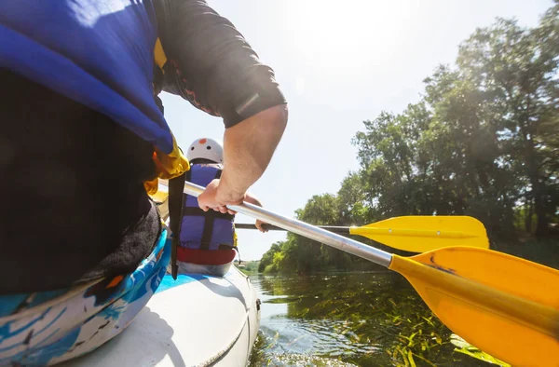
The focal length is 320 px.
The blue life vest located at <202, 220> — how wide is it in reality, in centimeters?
I'd put it at 27.5 cm.
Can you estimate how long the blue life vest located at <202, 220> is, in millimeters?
465 mm end to end.
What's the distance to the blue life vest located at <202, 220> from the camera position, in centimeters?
That's 174.5 cm.
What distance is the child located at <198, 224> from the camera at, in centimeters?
It's 174.0 cm away.
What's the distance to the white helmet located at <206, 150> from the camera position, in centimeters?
Approximately 216.9 cm.
